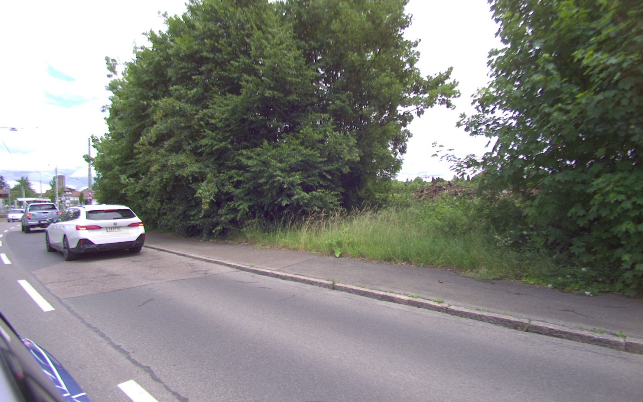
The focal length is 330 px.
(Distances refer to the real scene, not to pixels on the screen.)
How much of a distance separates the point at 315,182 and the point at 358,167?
3.18m

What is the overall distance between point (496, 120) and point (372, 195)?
25.0 feet

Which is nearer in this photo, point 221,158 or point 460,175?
point 460,175

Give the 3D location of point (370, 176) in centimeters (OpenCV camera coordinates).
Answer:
(250, -108, 1558)

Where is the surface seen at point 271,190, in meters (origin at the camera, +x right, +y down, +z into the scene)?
(-1.41, -0.28, 10.58)

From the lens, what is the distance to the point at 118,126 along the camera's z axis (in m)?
18.6

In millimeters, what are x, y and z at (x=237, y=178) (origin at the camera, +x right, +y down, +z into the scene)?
(-2600, -701, 11003)

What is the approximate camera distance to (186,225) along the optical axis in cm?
1282

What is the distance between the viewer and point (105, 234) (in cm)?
855

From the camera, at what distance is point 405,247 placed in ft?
24.2

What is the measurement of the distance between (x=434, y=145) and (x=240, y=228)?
7639 mm

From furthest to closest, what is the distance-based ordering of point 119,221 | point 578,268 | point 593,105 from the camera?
point 119,221 > point 578,268 > point 593,105

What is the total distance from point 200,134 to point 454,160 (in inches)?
347

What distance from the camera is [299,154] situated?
10659 mm

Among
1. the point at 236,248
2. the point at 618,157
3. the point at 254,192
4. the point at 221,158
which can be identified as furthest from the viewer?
the point at 221,158

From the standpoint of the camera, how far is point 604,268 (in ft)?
16.4

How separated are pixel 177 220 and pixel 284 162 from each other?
5.66m

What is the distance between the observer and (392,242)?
25.1ft

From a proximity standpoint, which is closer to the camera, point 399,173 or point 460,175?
point 460,175

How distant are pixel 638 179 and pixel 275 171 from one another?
26.3ft

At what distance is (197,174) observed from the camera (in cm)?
1164

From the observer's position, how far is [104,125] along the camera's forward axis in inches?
817

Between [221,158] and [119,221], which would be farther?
[221,158]
